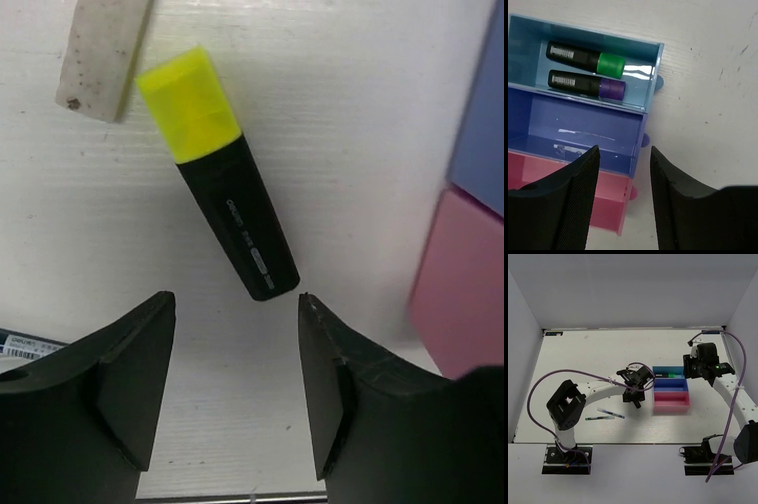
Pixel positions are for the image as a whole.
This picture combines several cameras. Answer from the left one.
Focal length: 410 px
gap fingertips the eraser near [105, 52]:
0.094 metres
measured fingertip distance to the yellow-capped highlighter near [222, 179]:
0.045 metres
